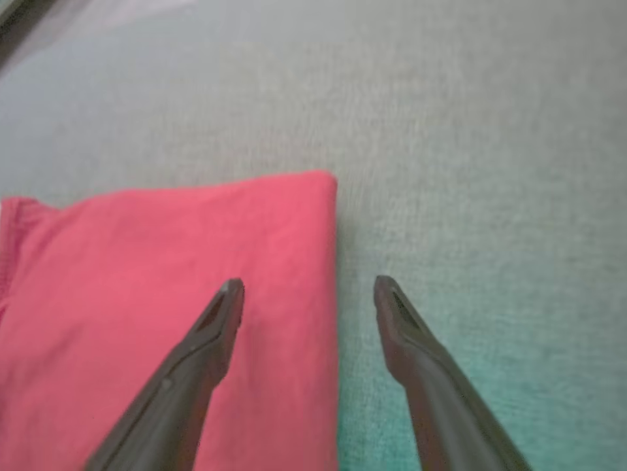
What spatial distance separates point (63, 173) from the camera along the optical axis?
0.256 m

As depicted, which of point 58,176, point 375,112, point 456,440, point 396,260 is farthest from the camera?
point 58,176

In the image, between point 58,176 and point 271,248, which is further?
point 58,176

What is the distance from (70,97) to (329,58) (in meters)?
0.282

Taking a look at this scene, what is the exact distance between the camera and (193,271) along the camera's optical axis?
0.134 metres

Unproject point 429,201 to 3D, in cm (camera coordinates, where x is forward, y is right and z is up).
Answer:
(14.9, 5.3, 1.5)

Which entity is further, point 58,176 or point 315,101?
point 58,176

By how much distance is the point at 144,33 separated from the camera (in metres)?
0.362

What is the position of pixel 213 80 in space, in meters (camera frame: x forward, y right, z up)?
(0.251, -0.077, 0.118)

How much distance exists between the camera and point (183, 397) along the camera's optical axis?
6.4 centimetres

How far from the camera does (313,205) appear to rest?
13.4cm

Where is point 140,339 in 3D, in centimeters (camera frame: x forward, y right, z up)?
(12.5, -7.1, -4.2)

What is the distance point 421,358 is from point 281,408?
54 mm

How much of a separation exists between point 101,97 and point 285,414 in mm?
333

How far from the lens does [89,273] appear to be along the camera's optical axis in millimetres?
146

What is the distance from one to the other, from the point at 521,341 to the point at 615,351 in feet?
0.097

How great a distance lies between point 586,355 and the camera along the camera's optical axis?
10.8 cm

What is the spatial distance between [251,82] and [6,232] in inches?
7.02

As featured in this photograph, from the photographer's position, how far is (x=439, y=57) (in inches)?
7.58

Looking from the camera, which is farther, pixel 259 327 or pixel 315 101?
pixel 315 101

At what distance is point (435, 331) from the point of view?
12.5cm

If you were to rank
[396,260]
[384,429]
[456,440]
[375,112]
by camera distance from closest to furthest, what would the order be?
[456,440], [384,429], [396,260], [375,112]

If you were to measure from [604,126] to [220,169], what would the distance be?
0.635 ft
